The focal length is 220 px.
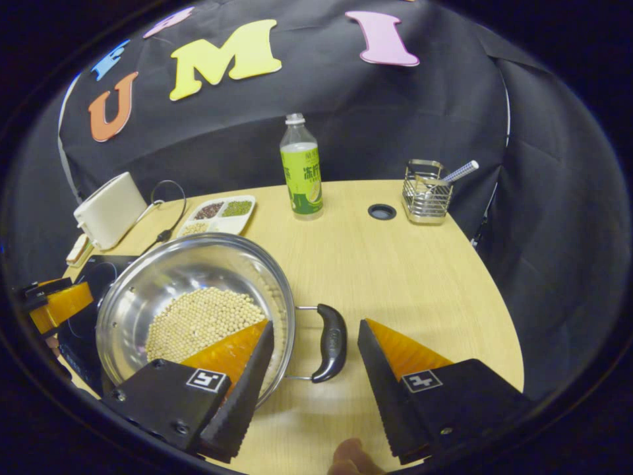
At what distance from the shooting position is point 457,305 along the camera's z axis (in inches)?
8.70

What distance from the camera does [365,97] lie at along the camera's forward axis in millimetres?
459

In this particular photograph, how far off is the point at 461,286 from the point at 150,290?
0.457 meters

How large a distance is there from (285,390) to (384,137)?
2.220ft

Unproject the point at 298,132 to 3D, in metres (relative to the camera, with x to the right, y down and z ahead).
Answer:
(-0.028, -0.188, 0.300)

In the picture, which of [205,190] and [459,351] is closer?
[459,351]

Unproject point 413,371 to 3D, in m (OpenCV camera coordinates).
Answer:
(0.046, 0.071, 0.073)

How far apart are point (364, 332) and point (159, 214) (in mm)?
641

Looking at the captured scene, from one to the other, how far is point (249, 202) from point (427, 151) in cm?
55.0

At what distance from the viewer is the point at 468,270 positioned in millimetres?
261

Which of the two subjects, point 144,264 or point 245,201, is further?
point 245,201

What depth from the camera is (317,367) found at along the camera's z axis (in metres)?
0.188

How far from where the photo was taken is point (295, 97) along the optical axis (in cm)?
46.7

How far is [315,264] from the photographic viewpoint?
0.312 m

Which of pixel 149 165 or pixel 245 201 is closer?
pixel 245 201

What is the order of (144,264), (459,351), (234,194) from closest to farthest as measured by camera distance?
(459,351) → (144,264) → (234,194)

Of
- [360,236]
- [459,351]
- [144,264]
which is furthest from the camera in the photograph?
[360,236]

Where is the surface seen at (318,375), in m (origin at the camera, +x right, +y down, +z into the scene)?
(0.002, 0.122, 0.133)

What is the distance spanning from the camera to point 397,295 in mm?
252

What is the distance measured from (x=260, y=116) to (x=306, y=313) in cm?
58.1

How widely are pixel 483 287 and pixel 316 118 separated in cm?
59.0

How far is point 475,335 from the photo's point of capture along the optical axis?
17.9 centimetres

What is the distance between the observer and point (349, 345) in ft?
0.676
